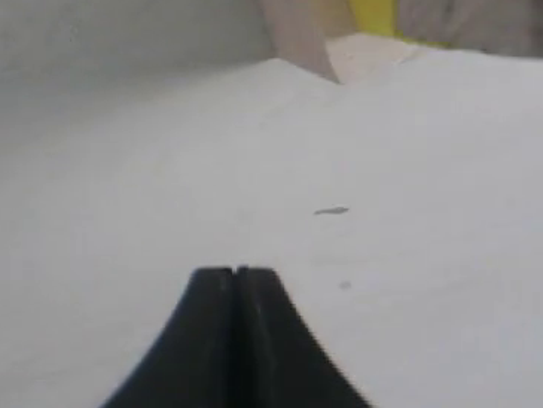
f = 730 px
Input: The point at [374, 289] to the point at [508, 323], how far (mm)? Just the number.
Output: 63
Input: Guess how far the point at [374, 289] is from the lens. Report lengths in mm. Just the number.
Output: 310
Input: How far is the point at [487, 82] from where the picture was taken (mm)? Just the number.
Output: 295
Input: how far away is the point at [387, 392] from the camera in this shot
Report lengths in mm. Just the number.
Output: 325
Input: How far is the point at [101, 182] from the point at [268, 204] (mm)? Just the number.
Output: 65
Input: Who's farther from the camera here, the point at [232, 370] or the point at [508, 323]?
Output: point at [508, 323]
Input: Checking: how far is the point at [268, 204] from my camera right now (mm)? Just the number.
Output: 290
